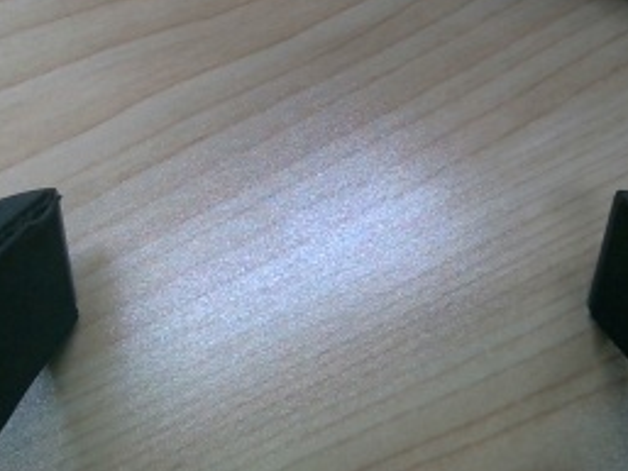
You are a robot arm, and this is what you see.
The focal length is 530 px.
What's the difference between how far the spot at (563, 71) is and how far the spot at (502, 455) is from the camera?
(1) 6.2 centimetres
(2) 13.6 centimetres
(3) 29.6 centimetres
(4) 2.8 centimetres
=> 4
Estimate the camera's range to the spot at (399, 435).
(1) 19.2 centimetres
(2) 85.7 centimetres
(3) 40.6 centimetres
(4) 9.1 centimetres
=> 4
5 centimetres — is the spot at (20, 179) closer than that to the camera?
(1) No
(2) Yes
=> 1
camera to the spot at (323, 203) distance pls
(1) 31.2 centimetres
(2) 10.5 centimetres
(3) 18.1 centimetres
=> 2
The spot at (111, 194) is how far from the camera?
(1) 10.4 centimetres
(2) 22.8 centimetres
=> 1
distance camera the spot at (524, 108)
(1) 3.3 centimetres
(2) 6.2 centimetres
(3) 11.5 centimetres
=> 3
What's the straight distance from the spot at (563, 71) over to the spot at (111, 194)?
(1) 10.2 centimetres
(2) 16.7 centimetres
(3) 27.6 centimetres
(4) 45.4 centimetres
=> 1
